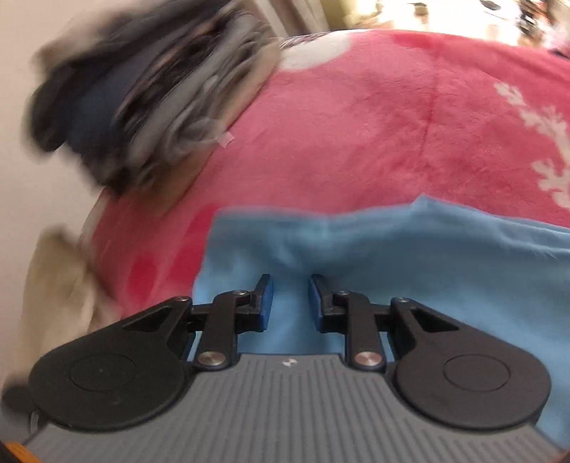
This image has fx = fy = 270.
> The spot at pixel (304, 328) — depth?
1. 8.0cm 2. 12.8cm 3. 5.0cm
2.
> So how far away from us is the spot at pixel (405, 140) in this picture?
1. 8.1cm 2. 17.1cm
2.
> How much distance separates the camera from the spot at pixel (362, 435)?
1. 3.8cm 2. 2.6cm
1.
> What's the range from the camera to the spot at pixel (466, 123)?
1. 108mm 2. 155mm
2.
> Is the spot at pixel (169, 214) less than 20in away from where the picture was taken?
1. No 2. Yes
2.
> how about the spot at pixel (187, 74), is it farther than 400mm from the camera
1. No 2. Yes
1.
